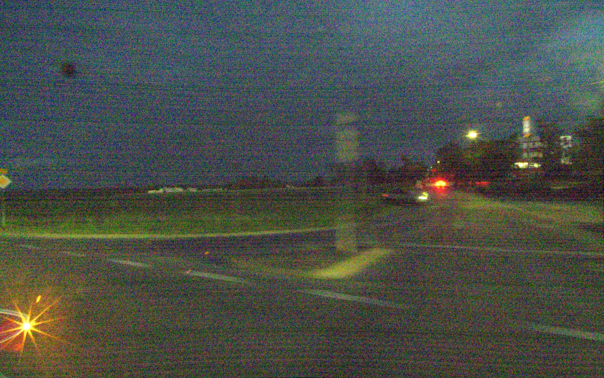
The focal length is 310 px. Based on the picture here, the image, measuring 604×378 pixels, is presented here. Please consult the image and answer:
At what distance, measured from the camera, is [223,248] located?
9866mm

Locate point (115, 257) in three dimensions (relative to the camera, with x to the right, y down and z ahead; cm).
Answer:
(-506, 164, 838)

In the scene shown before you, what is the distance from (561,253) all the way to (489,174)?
4145 centimetres

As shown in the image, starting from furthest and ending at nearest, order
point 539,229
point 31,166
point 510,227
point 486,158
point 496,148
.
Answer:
point 486,158 > point 496,148 > point 31,166 > point 510,227 > point 539,229

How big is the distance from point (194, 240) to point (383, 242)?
7.04 metres

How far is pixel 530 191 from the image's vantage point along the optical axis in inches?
1483

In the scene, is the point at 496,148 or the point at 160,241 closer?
the point at 160,241

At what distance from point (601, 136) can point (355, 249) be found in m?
38.1

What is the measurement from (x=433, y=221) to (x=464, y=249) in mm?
9567

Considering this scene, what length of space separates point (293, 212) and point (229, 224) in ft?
15.2

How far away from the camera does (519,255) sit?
808 cm

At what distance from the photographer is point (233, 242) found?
11.5m

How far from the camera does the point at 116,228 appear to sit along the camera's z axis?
558 inches

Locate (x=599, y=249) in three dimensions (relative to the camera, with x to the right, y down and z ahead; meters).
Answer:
(8.07, 1.44, 8.40)

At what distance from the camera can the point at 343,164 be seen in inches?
325

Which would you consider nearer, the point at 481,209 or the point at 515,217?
the point at 515,217

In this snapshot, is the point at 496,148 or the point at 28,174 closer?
the point at 28,174

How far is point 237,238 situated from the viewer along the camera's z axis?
12669mm

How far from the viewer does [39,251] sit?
939cm

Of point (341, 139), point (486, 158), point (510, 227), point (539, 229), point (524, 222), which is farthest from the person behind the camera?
point (486, 158)

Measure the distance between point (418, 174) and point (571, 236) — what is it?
214ft

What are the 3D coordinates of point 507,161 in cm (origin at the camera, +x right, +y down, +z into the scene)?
(2766, -435, 4163)

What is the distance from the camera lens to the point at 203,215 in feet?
49.5
